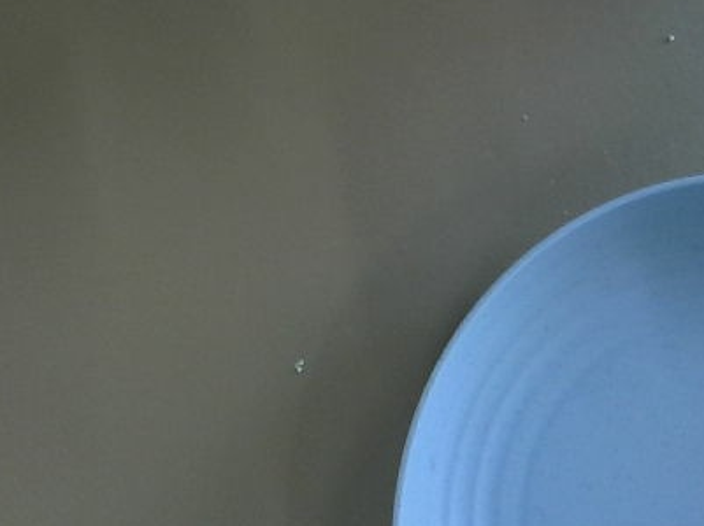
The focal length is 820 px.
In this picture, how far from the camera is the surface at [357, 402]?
roughly 26.9 centimeters

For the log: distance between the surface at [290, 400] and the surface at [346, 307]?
roughly 3.6 centimeters

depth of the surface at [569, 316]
roughly 27.1 centimeters

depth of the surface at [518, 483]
roughly 26.7 centimeters

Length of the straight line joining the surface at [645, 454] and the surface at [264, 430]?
roughly 12.5 centimeters

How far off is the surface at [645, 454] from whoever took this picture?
roughly 27.4 centimeters

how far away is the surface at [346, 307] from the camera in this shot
roughly 27.1 centimeters

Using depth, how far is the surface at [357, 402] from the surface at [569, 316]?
roughly 7.5 centimeters

